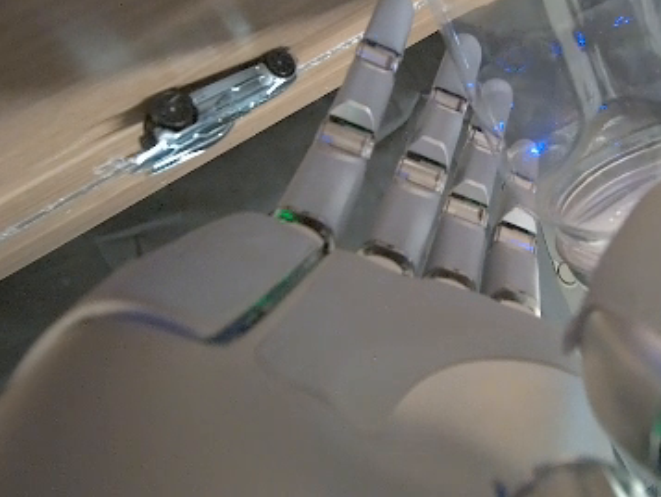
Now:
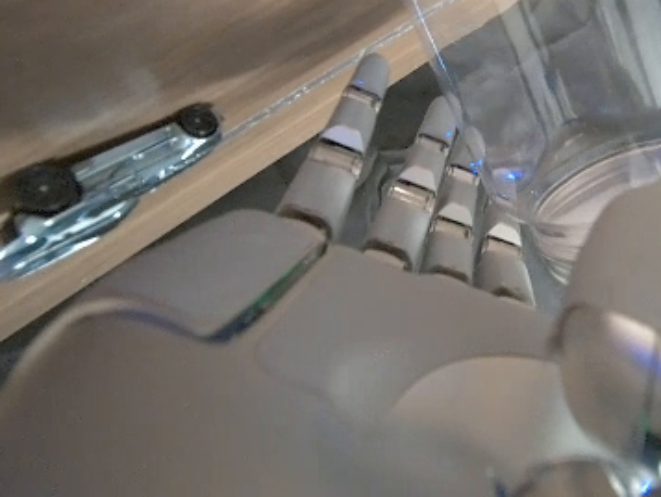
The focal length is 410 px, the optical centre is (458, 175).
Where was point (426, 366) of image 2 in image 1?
moved
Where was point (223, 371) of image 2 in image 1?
on the gripper
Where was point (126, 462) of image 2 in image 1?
on the gripper
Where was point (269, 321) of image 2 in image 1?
on the gripper
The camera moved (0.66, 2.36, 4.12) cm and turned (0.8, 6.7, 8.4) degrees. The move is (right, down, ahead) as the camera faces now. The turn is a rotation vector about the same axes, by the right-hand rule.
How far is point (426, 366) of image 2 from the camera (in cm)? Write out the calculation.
In image 1: it moved, so can't triangulate
Depth by eye ≈ 6.0 cm
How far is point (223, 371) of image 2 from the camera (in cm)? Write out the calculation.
In image 1: it moves with the camera, so can't triangulate
Depth by eye ≈ 5.4 cm
